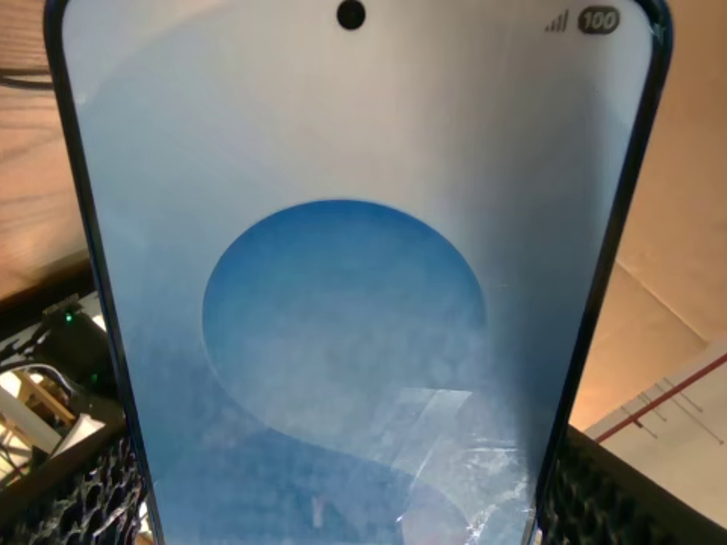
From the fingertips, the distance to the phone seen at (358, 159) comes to 5.6 centimeters.
